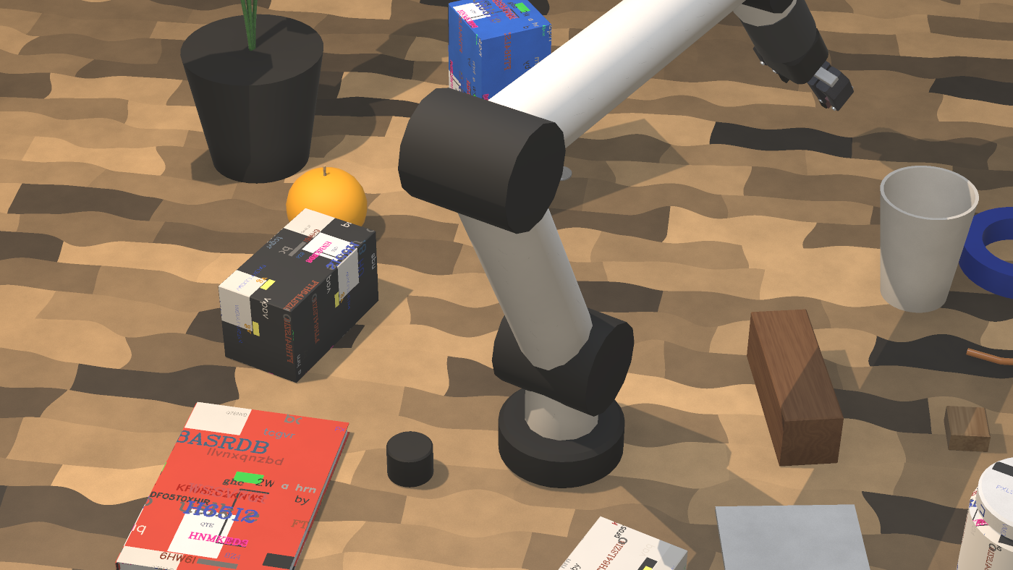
[request] The cylinder at (409, 458) is how far from the block at (967, 429)?
[reply] 0.45 meters
[request] Estimate the distance from the camera to the spot at pixel (154, 337).
[reply] 1.72 meters
[request] At what distance from the camera does the cylinder at (409, 458) appear?
[reply] 1.55 meters
[request] How far away from the viewer does the block at (967, 429) sit?
[reply] 1.60 meters
[request] What is the distance between the camera and the spot at pixel (202, 530)?
[reply] 1.51 meters
[request] Estimate depth: the spot at pixel (990, 144).
[reply] 1.97 meters
[request] In this picture, how far from the camera is the spot at pixel (585, 111)?
[reply] 1.37 meters
[request] How far does the camera sit from the spot at pixel (143, 244)?
[reply] 1.83 meters
